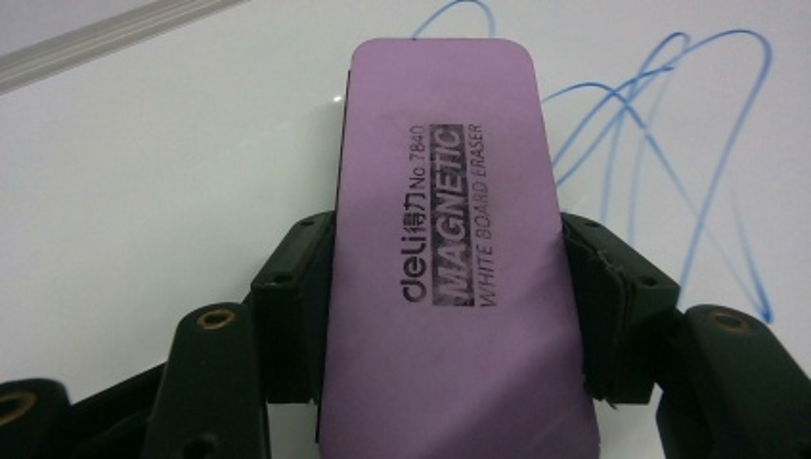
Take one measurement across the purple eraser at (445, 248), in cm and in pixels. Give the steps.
Actual size ≈ 4.7 cm
Edge pixels: (335, 248), (563, 248)
Apparent size = 563 − 335 = 228 px
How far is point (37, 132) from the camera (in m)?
0.139
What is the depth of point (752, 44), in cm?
15.8
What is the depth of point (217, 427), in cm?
4.6
